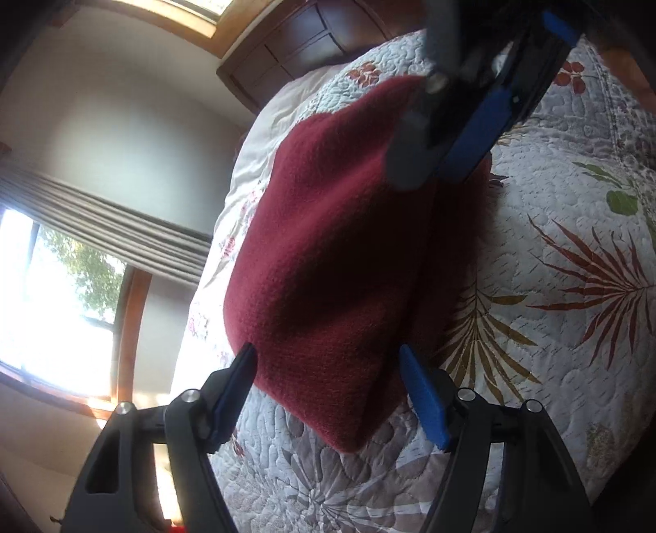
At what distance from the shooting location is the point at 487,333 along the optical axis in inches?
4.26

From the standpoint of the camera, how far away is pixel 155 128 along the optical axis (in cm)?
127.3

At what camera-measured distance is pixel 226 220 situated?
103.6 cm

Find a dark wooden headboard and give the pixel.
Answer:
(295,44)

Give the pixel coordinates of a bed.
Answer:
(553, 254)

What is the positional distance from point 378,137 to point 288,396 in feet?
0.469

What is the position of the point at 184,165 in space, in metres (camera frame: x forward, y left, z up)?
(1.488, 1.049, 0.823)

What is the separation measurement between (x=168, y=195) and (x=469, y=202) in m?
1.868

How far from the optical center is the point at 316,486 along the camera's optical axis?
13.0 centimetres

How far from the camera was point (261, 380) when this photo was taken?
12.5 cm

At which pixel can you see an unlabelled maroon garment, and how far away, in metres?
[328, 254], 0.115 metres

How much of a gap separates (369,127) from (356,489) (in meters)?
0.211

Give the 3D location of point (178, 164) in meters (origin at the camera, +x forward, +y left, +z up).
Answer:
(1.458, 1.082, 0.831)

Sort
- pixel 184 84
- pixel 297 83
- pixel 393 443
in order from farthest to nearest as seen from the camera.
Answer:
1. pixel 184 84
2. pixel 297 83
3. pixel 393 443

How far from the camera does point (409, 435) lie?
0.110 metres

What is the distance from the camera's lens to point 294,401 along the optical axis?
0.370 feet

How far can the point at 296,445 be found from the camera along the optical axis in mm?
154

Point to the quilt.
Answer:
(553, 196)

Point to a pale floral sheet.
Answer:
(245, 193)

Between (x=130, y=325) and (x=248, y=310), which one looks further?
(x=130, y=325)

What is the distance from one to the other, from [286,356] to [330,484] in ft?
0.324

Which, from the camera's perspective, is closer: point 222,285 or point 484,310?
point 484,310
